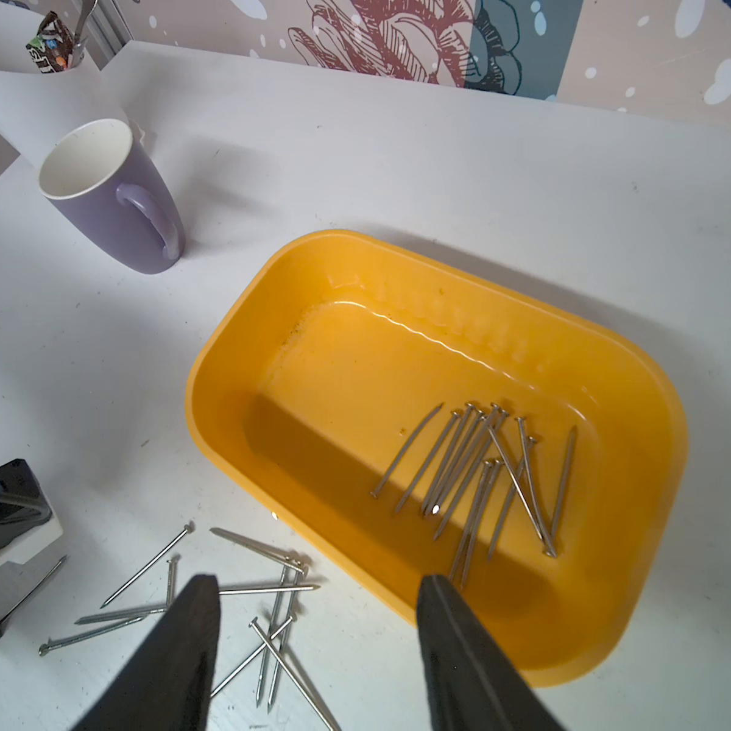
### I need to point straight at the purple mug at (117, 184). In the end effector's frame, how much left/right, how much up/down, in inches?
The gripper should go 5.8 in left and 2.4 in up.

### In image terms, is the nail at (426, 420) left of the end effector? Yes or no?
No

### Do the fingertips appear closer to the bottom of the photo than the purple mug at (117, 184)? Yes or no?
Yes.

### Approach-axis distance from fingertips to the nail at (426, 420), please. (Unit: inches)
I'd say 6.5 in.

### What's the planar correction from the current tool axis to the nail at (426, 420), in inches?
To line the gripper up with the nail at (426, 420) in its own frame, it should move 2.8 in right and 2.6 in down.

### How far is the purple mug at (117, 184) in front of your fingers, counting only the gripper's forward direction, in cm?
25.7 cm forward.

